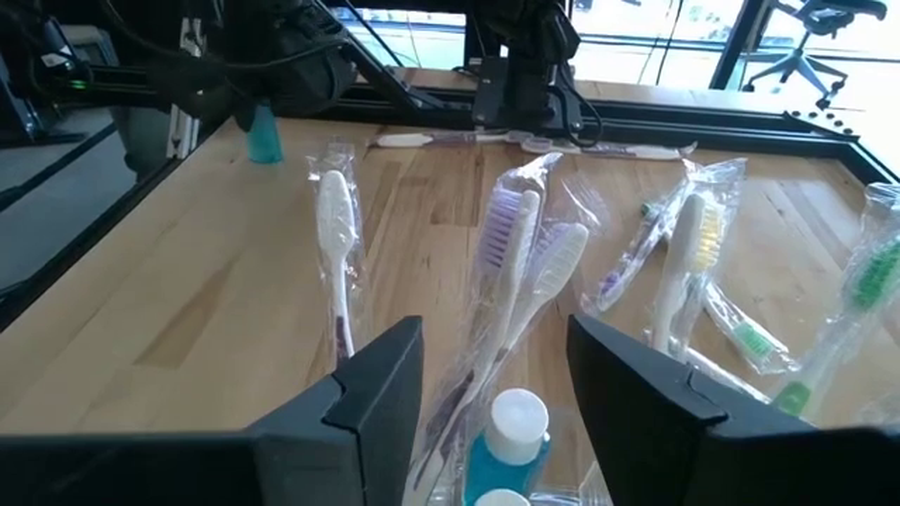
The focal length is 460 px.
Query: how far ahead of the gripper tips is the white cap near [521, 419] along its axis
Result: 43 mm in the pointing direction.
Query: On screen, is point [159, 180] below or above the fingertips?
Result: In the shot, point [159, 180] is above the fingertips.
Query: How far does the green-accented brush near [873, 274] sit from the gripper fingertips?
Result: About 140 mm straight-line.
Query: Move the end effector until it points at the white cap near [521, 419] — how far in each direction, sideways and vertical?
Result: Correction is 13 mm right and 64 mm down.
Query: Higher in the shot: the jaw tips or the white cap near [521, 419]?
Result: The jaw tips are higher in the shot.
